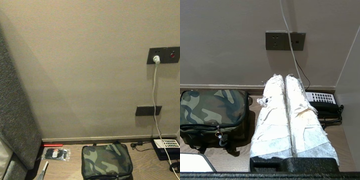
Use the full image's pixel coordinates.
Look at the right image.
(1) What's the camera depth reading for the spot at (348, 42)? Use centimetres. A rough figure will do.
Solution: The depth is 75cm.
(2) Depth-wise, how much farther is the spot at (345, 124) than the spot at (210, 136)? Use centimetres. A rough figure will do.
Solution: Approximately 12cm.
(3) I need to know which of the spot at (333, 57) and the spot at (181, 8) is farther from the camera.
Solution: That's the spot at (333, 57).
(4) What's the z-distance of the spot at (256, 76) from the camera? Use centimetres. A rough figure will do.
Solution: The camera is 92cm from the spot at (256, 76).
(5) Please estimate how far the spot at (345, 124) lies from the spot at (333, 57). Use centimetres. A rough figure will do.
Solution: Approximately 35cm.
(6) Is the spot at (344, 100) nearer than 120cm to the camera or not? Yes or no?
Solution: Yes
